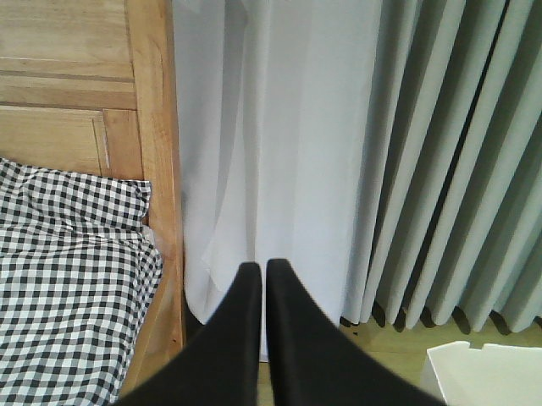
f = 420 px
Q1. what depth is the spot at pixel (297, 139) at
A1. Estimated at 907 mm.

Q2. Looking at this photo, is the spot at pixel (512, 221) or the spot at pixel (409, 333) farther from where the picture was taken?
A2. It's the spot at pixel (409, 333).

Q3. Give me the range from the camera to the spot at pixel (413, 302).
A3. Approximately 1246 mm.

Q4. How far away from the viewer does the spot at pixel (376, 207) sit?
A4. It's about 1086 mm away.

Q5. What's the range from the camera to the spot at pixel (489, 227)?
A5. Close to 1146 mm.

Q6. How far is the spot at pixel (200, 334) from where the picture was taken?
A6. Somewhere near 81 mm.

Q7. Give the 3D distance separating the spot at pixel (413, 302) and the spot at pixel (409, 333).
A7. I get 146 mm.

